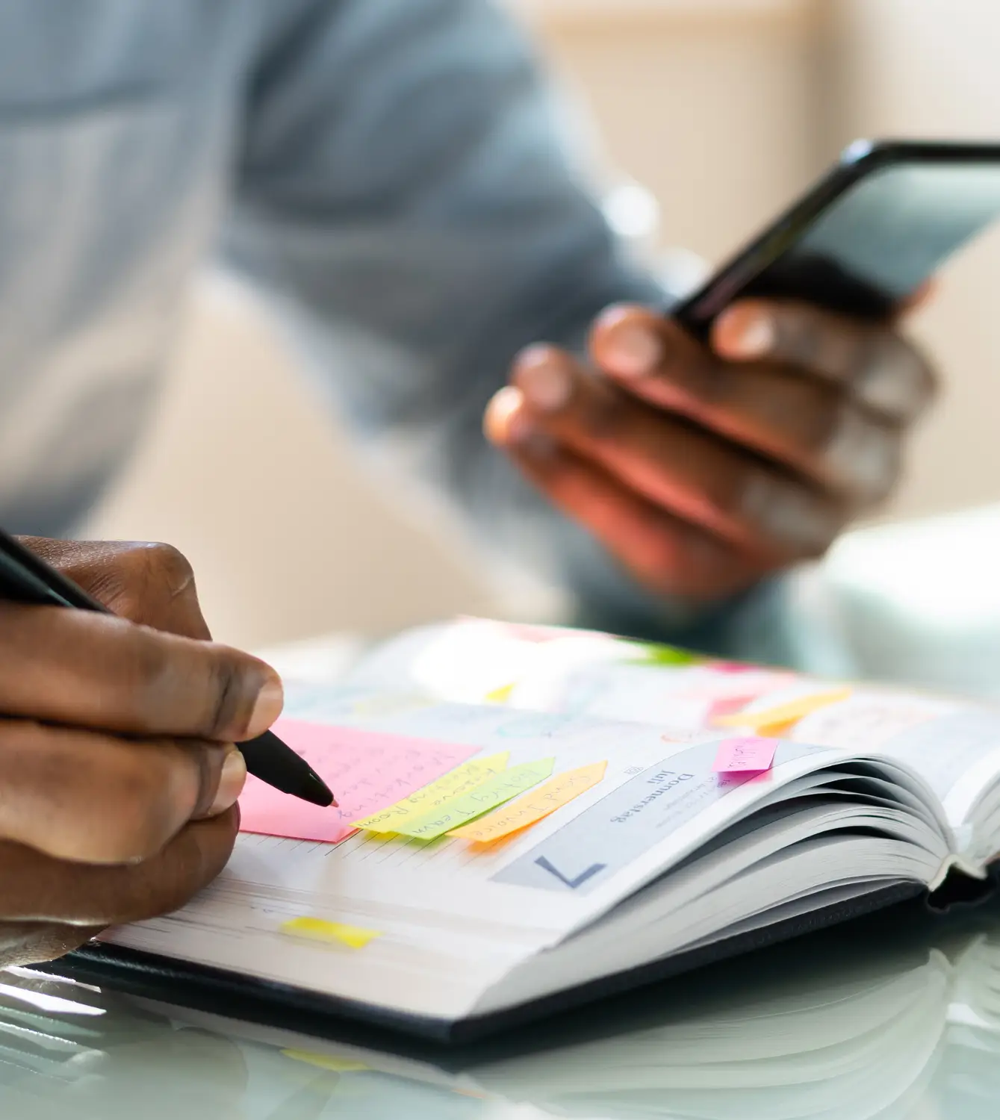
measured distance the pink sticky note located at x=347, y=775 to the notebook page located at x=465, y=880 ... 7 centimeters
range to the notebook page located at x=465, y=880 ... 46 centimeters
the pink sticky note located at x=347, y=775 distance to camera ... 52 centimeters
the spot at x=818, y=944 camera range ... 49 centimeters
the orange sticky note located at x=533, y=806 or the black notebook cover located at x=435, y=1030 in front ... the black notebook cover
sensor-to-spot at x=446, y=766 distance ... 52 centimeters
